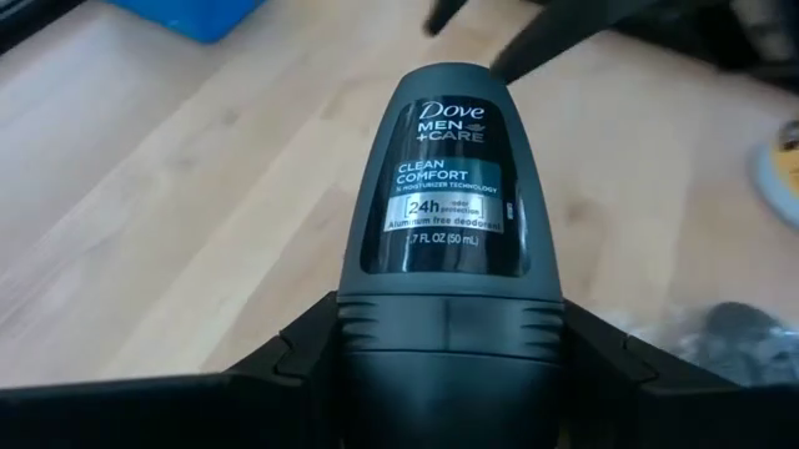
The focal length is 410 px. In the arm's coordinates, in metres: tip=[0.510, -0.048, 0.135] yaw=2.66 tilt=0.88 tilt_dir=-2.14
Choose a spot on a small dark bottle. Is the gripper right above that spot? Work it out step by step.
Small dark bottle: at (443, 187)
Where the gripper would land: (440, 299)
Gap right in the image ≈ -0.005 m
Gap up in the image ≈ 0.010 m
Image right, in the arm's axes = (cos(yaw), sin(yaw)) = (cos(2.66), sin(2.66)) = (-0.886, 0.463)
Image up, in the arm's axes = (-sin(yaw), cos(yaw)) = (-0.463, -0.886)
Move = gap right × image right + gap up × image up = -0.005 × (-0.886, 0.463) + 0.010 × (-0.463, -0.886) = (0.000, -0.011) m
New position = tip + move = (0.510, -0.048) + (0.000, -0.011) = (0.510, -0.059) m
Length of the move = √(0.000² + (-0.011)²) = 0.011 m
Lined up (within 0.02 m)? 0.011 < 0.02, so yes
